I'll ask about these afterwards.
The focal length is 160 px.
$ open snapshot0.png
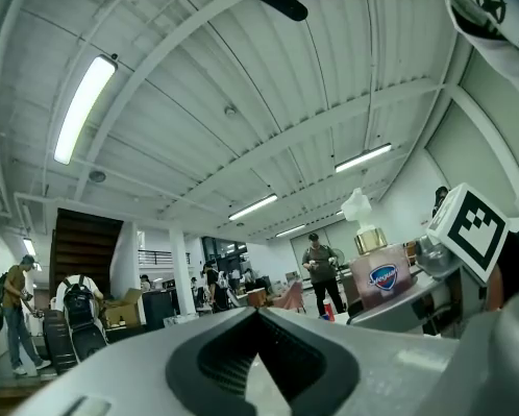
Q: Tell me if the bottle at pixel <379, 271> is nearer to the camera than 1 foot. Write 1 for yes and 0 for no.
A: 1
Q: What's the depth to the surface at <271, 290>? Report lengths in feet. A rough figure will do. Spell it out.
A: fifteen feet
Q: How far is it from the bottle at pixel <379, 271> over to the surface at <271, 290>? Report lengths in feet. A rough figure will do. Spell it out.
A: sixteen feet
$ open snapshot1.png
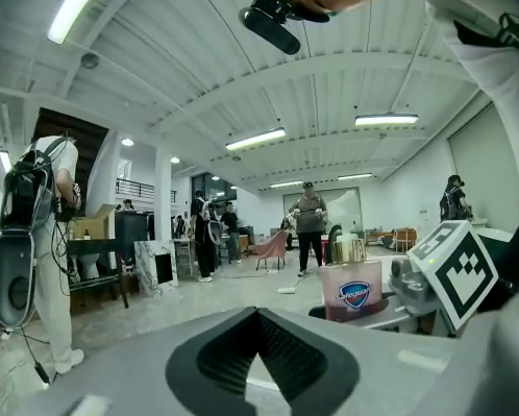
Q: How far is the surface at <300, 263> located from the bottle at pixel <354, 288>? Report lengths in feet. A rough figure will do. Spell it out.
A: nine feet
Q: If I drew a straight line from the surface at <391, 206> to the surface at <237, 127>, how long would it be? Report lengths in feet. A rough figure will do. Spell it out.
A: seventeen feet
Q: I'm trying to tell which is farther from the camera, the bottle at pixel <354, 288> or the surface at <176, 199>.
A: the surface at <176, 199>
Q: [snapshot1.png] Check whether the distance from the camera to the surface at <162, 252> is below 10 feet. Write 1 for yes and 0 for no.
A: 1
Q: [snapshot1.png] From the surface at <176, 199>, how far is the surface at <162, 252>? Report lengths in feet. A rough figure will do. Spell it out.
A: fourteen feet
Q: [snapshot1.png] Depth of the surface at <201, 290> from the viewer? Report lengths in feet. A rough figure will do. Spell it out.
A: six feet
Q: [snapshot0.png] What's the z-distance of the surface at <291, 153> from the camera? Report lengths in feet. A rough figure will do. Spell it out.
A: eight feet
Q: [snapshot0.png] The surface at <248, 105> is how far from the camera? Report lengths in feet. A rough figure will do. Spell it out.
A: five feet
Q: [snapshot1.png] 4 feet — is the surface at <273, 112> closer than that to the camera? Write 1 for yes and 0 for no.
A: 0
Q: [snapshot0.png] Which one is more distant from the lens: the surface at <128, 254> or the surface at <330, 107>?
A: the surface at <128, 254>
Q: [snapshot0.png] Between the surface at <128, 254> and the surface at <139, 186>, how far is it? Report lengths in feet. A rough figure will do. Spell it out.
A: four feet
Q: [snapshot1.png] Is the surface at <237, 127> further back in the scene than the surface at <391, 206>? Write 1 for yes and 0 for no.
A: 0
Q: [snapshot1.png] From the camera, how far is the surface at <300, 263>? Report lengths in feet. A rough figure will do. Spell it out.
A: nine feet
